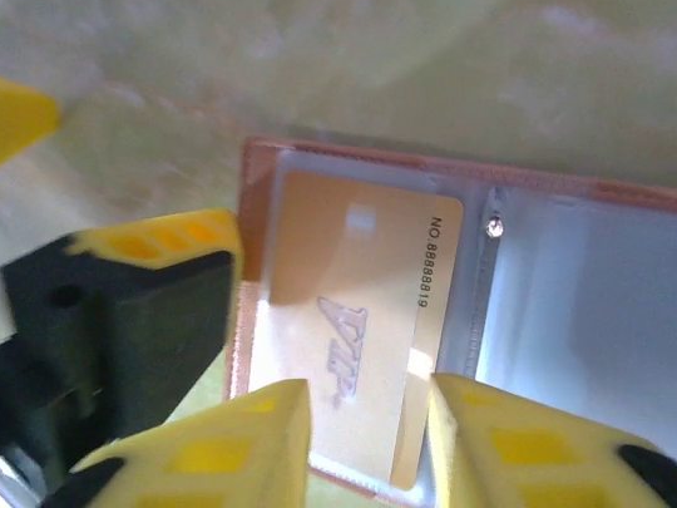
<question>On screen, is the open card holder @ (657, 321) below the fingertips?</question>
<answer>No.</answer>
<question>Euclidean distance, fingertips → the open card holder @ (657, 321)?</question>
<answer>It measures 7 centimetres.</answer>
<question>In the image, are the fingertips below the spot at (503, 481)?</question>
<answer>No.</answer>
